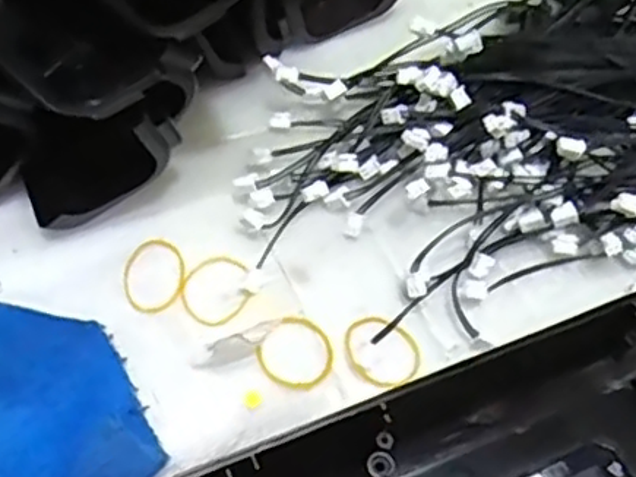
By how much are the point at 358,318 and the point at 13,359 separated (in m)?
0.134

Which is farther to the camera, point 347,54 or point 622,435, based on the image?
point 347,54

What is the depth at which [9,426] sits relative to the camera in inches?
11.35

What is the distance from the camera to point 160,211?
13.74 inches

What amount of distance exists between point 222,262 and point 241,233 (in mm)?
16

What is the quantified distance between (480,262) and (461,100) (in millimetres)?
72

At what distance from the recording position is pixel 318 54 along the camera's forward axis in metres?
0.407

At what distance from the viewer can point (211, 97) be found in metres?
0.389

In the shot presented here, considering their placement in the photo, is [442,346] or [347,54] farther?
[347,54]

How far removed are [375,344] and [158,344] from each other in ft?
0.275

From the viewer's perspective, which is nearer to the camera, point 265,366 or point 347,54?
point 265,366

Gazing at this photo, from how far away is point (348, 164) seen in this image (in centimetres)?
35.4

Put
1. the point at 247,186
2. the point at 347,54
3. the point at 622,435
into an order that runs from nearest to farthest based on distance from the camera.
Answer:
the point at 622,435
the point at 247,186
the point at 347,54

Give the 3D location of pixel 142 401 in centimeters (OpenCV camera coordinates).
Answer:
(-6.5, 6.1, 30.5)

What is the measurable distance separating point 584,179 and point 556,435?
0.111m

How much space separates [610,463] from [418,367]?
7.5cm

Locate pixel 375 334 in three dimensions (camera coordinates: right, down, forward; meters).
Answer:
(0.022, 0.038, 0.329)

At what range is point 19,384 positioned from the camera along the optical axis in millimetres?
294

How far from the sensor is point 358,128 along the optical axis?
372 millimetres

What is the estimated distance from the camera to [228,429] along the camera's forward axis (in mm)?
306

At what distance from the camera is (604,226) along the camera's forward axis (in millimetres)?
355

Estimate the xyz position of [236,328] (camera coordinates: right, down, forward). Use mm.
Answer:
(-32, 36, 326)

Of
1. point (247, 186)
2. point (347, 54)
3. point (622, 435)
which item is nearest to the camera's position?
point (622, 435)
